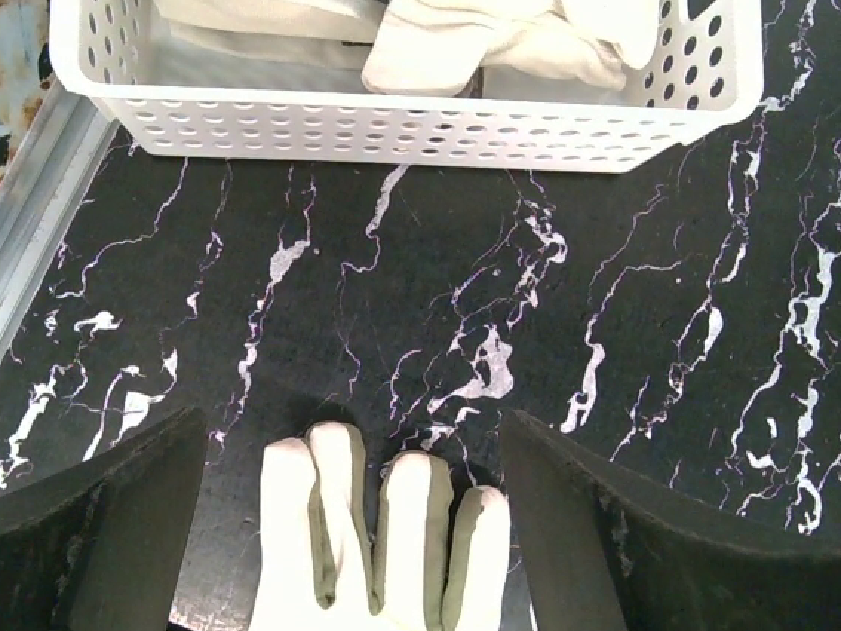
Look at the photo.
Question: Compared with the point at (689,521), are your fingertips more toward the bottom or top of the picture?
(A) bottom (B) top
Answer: (B) top

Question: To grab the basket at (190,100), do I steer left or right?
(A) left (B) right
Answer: (A) left

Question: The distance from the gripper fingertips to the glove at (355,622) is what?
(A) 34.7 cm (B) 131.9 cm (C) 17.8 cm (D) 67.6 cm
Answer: (C) 17.8 cm

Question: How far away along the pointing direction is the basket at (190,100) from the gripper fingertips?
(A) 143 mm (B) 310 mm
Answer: (A) 143 mm

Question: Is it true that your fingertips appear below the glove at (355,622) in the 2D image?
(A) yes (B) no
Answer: (B) no

